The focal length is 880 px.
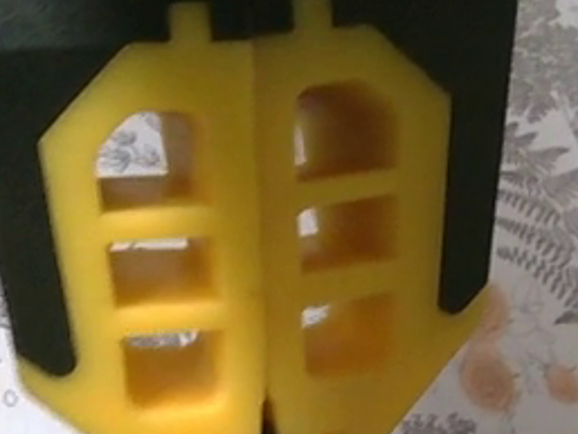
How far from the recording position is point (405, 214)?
0.091m

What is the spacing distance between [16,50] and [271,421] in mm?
49

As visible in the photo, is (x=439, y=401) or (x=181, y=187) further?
(x=439, y=401)

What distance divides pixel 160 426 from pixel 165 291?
1.5 cm

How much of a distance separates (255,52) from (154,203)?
0.058ft

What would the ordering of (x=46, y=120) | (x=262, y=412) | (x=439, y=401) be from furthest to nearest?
(x=439, y=401), (x=262, y=412), (x=46, y=120)

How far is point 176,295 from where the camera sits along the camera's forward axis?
0.091 meters

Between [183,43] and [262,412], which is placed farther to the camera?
[262,412]

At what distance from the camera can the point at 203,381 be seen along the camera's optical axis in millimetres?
98

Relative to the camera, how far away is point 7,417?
1.088 ft

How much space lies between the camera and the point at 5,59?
0.246ft

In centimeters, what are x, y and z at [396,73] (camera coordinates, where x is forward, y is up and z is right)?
(8.4, 1.4, 1.0)

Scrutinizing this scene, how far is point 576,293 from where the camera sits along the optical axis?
1.459ft

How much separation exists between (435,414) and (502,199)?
0.141 metres

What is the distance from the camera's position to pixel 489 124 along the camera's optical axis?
0.292 ft

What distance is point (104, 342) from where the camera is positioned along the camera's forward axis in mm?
89

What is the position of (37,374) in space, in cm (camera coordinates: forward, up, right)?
(8.9, -1.6, -2.5)

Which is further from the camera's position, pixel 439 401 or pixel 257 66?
pixel 439 401

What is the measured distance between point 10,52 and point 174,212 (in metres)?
0.021

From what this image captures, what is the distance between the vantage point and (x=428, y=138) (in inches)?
3.45

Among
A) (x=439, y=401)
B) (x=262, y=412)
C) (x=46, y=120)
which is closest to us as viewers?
(x=46, y=120)

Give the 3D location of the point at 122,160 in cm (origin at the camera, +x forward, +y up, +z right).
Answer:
(41.4, 2.6, -7.8)
